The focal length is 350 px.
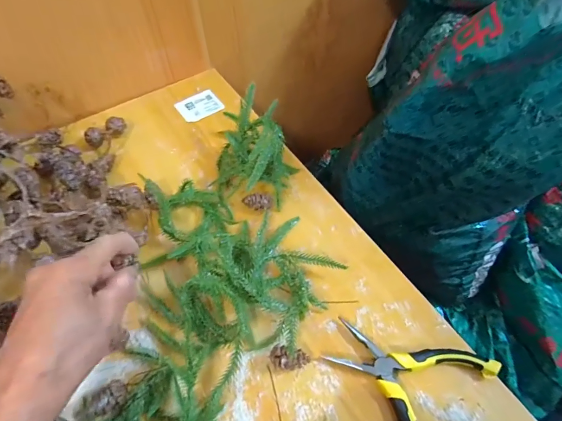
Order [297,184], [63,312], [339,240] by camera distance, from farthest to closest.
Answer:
1. [297,184]
2. [339,240]
3. [63,312]

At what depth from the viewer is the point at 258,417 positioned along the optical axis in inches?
11.90

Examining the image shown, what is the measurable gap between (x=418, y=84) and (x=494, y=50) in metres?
0.095

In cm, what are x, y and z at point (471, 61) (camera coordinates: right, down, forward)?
(16.5, -12.9, 30.3)

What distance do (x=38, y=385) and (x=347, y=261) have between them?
28.5 cm

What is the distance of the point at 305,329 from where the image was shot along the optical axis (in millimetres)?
344

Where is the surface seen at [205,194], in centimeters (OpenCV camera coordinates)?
(-8.7, -1.8, 40.5)

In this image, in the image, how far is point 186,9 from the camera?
18.68 inches

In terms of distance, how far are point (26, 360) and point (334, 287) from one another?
263mm

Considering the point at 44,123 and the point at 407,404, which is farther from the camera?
the point at 44,123

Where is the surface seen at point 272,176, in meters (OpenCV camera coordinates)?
(-0.010, -0.039, 0.404)

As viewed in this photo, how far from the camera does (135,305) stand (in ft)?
1.148

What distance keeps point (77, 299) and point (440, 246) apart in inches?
20.11

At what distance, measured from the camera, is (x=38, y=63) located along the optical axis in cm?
43.2

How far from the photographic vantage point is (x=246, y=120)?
42.4cm

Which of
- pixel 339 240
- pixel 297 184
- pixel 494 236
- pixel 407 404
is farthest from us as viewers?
pixel 494 236

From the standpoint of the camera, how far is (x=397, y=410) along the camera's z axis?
0.300 metres

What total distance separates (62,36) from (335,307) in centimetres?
45.5

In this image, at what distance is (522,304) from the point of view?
1.971 ft

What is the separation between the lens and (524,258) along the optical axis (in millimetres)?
583

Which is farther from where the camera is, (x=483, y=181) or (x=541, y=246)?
(x=541, y=246)

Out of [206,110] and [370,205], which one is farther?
[370,205]

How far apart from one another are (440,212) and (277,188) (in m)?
0.262
